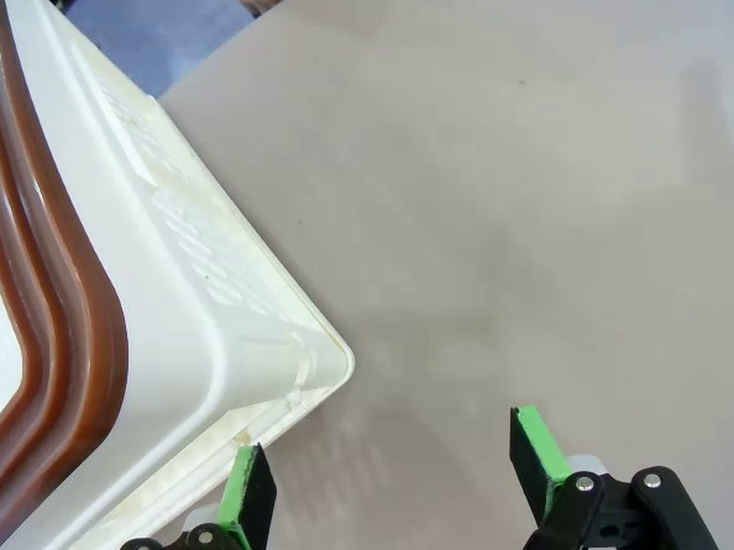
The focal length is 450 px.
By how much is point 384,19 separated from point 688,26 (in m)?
0.252

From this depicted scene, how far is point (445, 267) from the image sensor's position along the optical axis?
24.8 centimetres

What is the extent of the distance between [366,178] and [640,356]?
19.5cm

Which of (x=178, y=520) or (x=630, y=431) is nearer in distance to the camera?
(x=630, y=431)

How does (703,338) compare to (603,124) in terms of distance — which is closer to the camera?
(703,338)

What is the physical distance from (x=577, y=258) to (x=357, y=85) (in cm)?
17.6

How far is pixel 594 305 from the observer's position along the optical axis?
233 millimetres

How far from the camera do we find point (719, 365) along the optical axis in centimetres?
21.3

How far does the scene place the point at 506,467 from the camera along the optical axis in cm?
22.3

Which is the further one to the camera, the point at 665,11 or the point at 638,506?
the point at 665,11

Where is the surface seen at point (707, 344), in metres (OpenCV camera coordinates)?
(0.210, 0.040, 0.217)

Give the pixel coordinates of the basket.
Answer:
[197, 260]

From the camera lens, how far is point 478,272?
24.5 cm

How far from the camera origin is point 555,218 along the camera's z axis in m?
0.245

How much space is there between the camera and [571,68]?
261 millimetres

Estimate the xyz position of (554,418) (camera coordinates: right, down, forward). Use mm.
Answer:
(104, 78, 224)

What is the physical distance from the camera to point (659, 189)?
238mm

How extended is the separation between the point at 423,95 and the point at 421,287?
0.408 ft
